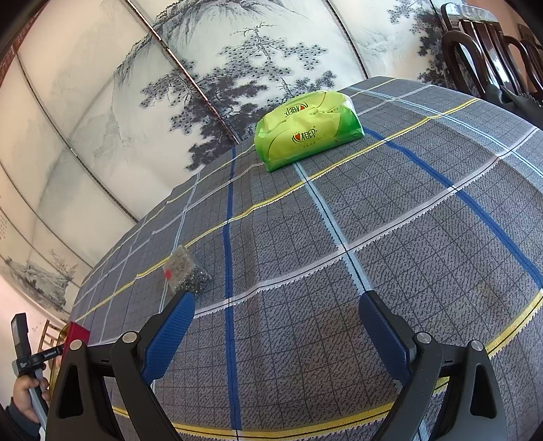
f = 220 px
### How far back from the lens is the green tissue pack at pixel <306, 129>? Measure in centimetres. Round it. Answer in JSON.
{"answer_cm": 24}

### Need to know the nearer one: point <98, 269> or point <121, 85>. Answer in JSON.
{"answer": "point <121, 85>"}

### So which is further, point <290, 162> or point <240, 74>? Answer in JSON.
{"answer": "point <240, 74>"}

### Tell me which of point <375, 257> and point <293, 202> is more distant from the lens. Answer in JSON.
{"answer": "point <293, 202>"}

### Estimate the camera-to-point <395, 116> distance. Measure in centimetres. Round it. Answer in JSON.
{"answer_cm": 23}

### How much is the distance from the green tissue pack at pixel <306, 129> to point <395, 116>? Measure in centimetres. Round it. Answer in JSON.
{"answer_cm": 13}

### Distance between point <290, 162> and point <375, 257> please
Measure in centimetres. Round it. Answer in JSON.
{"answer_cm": 18}

